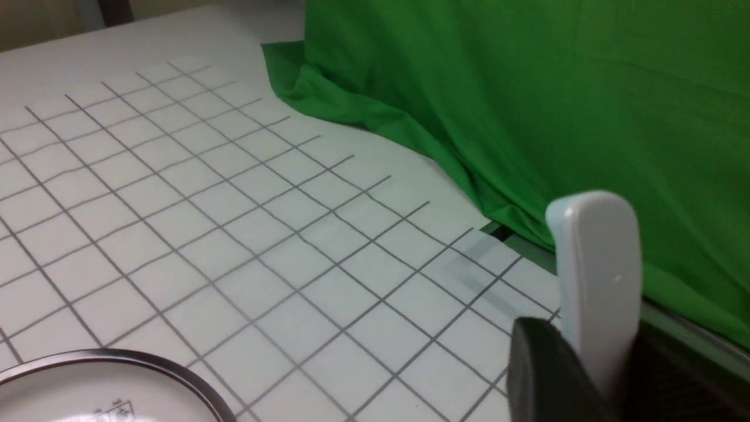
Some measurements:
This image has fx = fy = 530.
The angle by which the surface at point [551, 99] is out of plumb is 6 degrees.
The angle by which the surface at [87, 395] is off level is 17 degrees.
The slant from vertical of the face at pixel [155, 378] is 35 degrees.
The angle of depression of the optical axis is 41 degrees.
